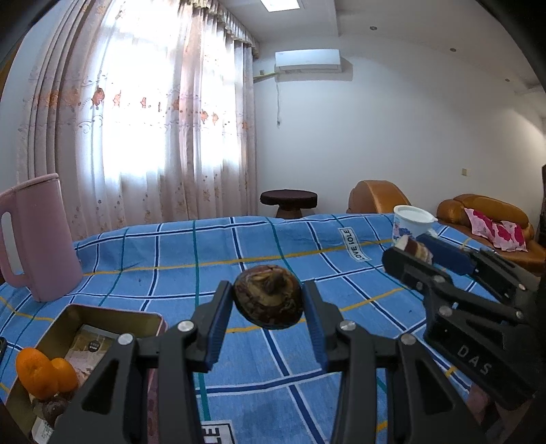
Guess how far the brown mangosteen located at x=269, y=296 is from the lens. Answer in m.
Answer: Approx. 0.106 m.
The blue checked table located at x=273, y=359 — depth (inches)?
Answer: Approx. 7.2 in.
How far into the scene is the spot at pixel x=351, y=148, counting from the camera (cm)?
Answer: Approx. 218.3 cm.
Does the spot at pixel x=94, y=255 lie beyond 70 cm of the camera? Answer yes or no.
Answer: No.
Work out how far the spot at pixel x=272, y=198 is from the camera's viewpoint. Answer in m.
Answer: Approx. 2.071 m.
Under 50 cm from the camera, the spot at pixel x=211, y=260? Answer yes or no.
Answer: Yes.
